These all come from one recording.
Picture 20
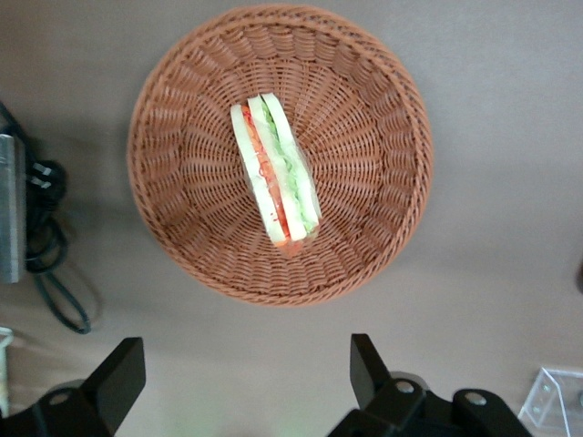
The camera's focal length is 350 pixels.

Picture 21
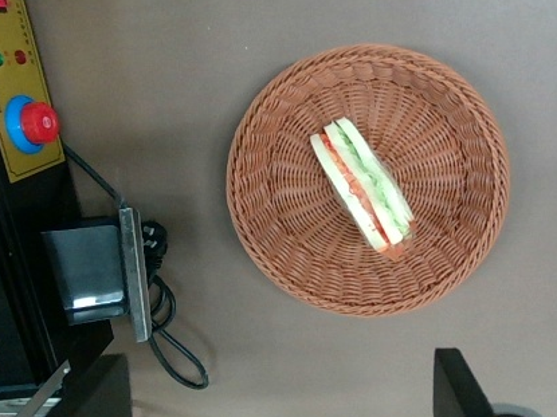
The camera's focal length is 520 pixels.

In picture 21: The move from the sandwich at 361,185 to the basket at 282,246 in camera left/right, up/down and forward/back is 8.8 centimeters left, 6.8 centimeters down and 8.8 centimeters forward.
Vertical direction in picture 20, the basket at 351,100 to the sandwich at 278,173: down.
